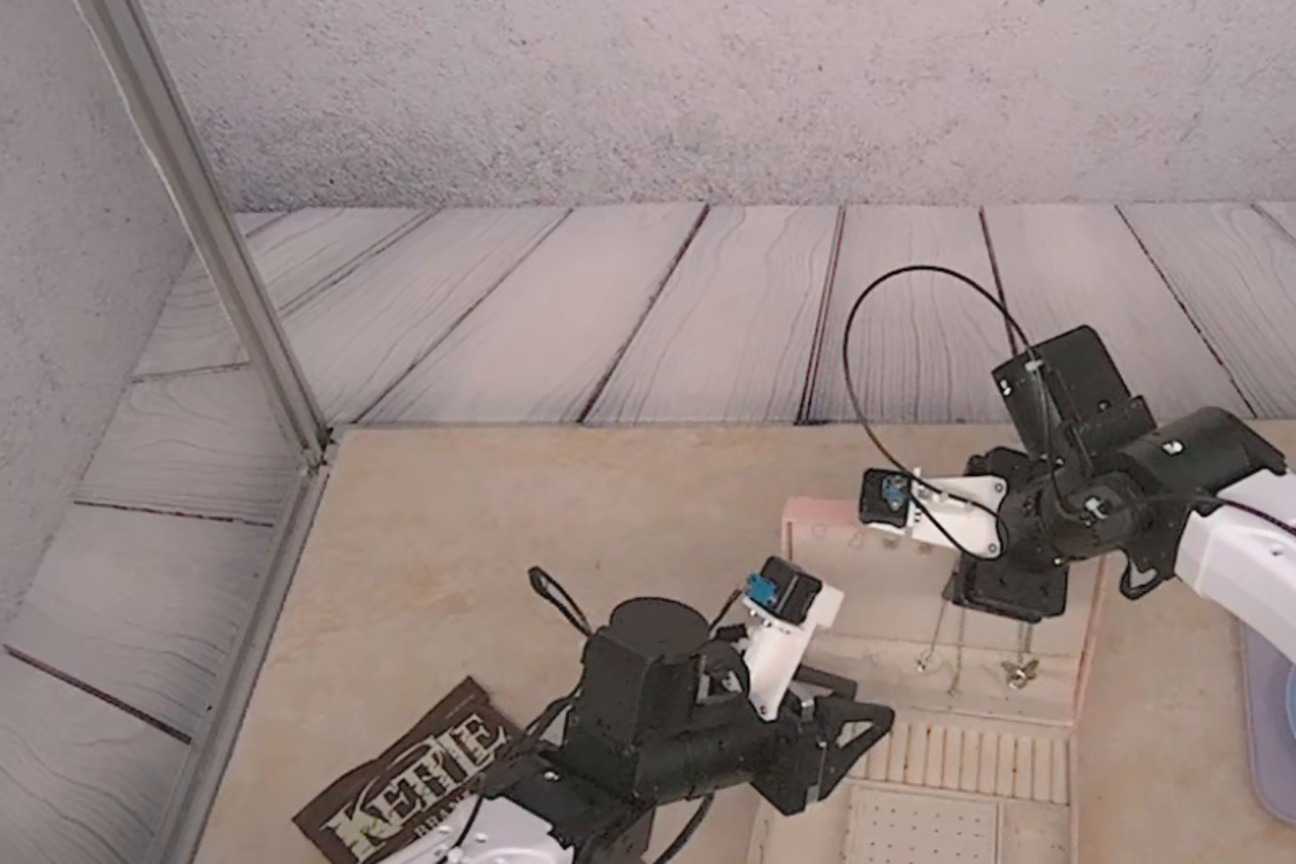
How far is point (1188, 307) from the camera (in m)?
1.165
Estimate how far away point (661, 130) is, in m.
1.029
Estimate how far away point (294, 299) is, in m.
1.156
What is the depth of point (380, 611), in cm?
110.5
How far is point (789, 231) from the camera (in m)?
1.096
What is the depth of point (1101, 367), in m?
0.672
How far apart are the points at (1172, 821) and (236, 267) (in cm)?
93.3
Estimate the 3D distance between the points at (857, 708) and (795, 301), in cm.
51.3
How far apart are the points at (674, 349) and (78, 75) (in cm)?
52.8
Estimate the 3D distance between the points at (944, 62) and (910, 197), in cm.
12.8
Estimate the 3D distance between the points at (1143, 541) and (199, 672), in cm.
84.8
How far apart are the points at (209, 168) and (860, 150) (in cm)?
55.2
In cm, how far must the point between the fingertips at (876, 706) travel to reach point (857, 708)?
5.7
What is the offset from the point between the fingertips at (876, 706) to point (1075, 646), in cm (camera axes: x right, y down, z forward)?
15.0, -3.2, 7.9
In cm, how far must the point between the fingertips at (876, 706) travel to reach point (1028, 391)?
25.0
